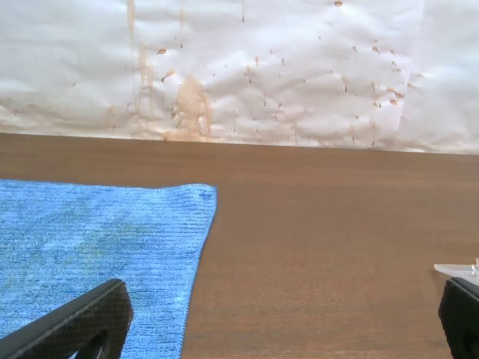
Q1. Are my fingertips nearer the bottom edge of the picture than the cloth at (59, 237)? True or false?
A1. True.

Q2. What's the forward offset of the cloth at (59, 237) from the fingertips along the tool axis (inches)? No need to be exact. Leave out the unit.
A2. 8

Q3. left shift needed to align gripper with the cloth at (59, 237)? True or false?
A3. True.

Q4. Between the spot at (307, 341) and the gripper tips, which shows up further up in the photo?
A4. The gripper tips.

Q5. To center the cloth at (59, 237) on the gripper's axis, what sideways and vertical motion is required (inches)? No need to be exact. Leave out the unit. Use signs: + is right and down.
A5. -10, 6

